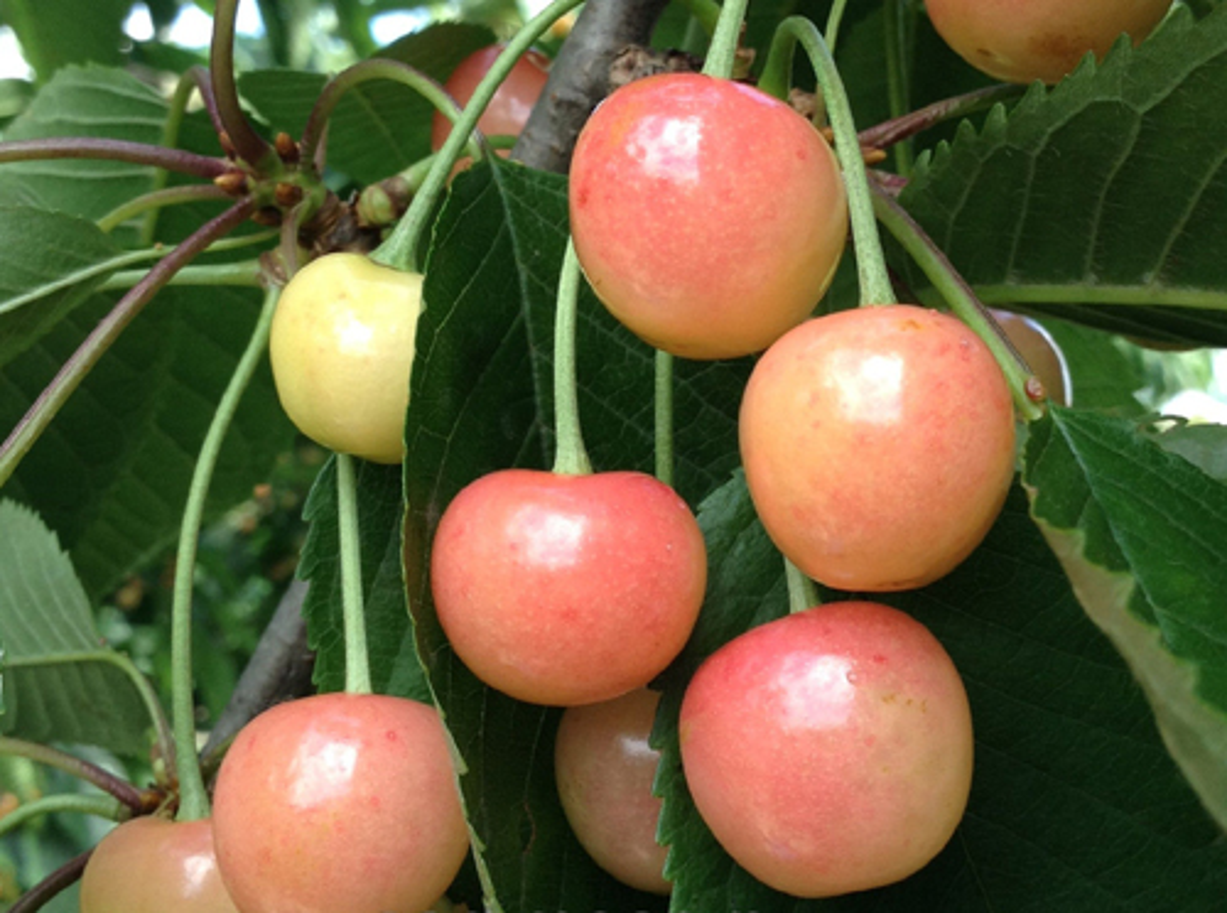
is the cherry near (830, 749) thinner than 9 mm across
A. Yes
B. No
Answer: B.
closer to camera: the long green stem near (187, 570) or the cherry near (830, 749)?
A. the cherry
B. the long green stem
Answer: A.
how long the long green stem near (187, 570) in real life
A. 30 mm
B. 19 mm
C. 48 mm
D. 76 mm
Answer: C.
